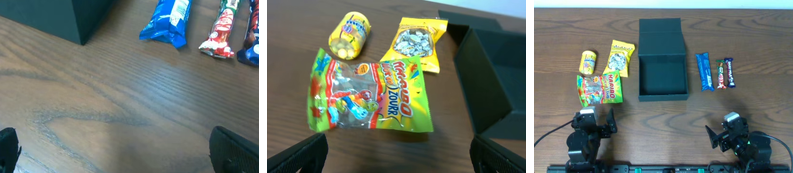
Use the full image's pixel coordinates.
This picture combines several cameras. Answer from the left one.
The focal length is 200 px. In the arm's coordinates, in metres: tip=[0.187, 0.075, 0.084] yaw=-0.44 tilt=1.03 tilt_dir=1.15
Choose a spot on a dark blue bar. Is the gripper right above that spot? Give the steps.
Dark blue bar: pixel (258, 28)
Going straight down, the gripper lands at: (113, 171)
Gap right in the image ≈ 0.165 m
Gap up in the image ≈ 0.141 m
Image right, in the arm's axes = (cos(yaw), sin(yaw)) = (cos(-0.44), sin(-0.44)) = (0.905, -0.426)
Image up, in the arm's axes = (-sin(yaw), cos(yaw)) = (0.426, 0.905)
Move = gap right × image right + gap up × image up = 0.165 × (0.905, -0.426) + 0.141 × (0.426, 0.905) = (0.209, 0.057) m
Target = tip + move = (0.187, 0.075) + (0.209, 0.057) = (0.396, 0.132) m
Distance to move = √(0.209² + 0.057²) = 0.217 m
Lined up (within 0.02 m)? 0.217 ≥ 0.02, so no
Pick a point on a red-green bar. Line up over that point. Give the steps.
Red-green bar: pixel (225, 22)
Going straight down, the gripper lands at: (113, 171)
Gap right in the image ≈ 0.130 m
Gap up in the image ≈ 0.151 m
Image right, in the arm's axes = (cos(yaw), sin(yaw)) = (cos(-0.44), sin(-0.44)) = (0.905, -0.426)
Image up, in the arm's axes = (-sin(yaw), cos(yaw)) = (0.426, 0.905)
Move = gap right × image right + gap up × image up = 0.130 × (0.905, -0.426) + 0.151 × (0.426, 0.905) = (0.182, 0.081) m
Target = tip + move = (0.187, 0.075) + (0.182, 0.081) = (0.369, 0.156) m
Distance to move = √(0.182² + 0.081²) = 0.199 m
Already lined up (within 0.02 m)? 0.199 ≥ 0.02, so no
